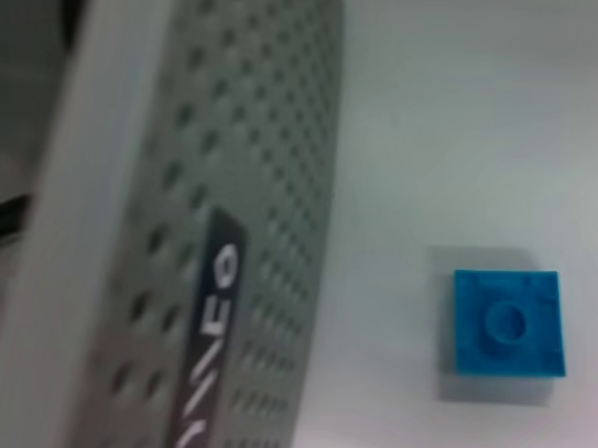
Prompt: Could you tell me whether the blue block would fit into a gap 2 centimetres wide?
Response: No

